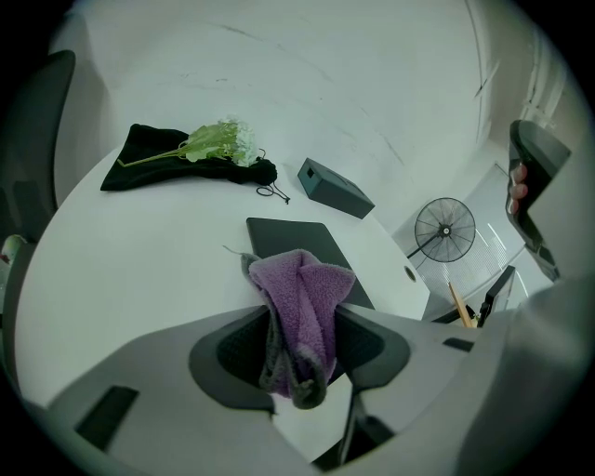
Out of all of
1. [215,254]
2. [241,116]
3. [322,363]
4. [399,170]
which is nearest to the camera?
[322,363]

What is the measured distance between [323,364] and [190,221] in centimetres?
20.2

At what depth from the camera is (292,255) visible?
0.394 ft

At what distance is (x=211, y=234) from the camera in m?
0.156

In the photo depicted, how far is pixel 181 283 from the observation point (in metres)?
0.105

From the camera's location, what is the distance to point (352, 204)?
1.378ft

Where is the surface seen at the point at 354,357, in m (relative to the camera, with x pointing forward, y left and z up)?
(0.071, -0.037, -0.078)

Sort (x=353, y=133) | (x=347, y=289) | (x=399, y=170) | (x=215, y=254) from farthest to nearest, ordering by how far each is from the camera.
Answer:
(x=399, y=170)
(x=353, y=133)
(x=215, y=254)
(x=347, y=289)

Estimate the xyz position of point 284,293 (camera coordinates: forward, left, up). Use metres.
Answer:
(0.100, 0.011, -0.041)

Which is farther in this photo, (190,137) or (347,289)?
(190,137)

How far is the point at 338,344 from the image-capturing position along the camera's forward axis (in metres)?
0.088

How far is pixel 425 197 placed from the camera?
4.038 feet

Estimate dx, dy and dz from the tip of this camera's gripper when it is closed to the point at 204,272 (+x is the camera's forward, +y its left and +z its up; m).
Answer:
(0.014, 0.102, 0.018)

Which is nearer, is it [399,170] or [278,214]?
[278,214]

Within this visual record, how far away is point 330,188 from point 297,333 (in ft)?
1.138

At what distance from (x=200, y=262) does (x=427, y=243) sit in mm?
2242

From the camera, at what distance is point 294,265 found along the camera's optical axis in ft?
0.372

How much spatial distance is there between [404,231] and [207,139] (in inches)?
95.66

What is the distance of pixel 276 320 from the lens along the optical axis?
0.308ft

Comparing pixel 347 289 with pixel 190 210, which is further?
pixel 190 210

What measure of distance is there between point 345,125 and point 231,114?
383 mm

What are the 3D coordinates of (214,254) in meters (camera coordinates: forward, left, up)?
(0.142, 0.094, -0.018)

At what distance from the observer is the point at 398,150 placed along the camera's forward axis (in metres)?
0.574

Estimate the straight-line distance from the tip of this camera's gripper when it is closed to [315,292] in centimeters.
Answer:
1.6

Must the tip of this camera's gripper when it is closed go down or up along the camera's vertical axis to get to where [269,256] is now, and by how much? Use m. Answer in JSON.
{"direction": "up", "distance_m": 0.032}

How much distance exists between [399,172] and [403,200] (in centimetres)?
45.2

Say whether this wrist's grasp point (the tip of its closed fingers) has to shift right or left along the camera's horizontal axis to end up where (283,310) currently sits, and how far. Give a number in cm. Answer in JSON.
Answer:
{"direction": "left", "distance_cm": 1.9}
